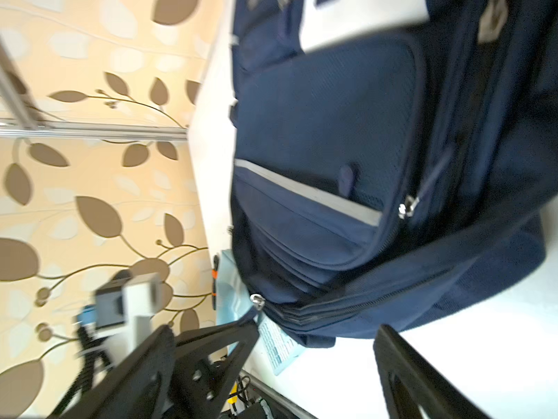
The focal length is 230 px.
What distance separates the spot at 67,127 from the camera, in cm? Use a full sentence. The estimated depth of the spot at 67,127 from the camera is 66.9 centimetres.
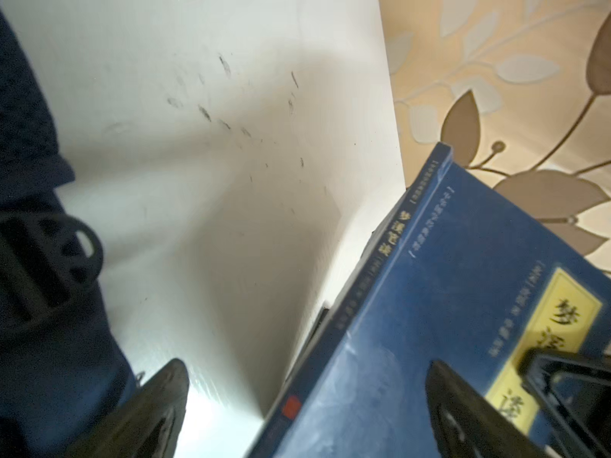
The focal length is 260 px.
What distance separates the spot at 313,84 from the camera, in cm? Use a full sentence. The estimated depth of the spot at 313,84 from the camera is 23.7 centimetres.
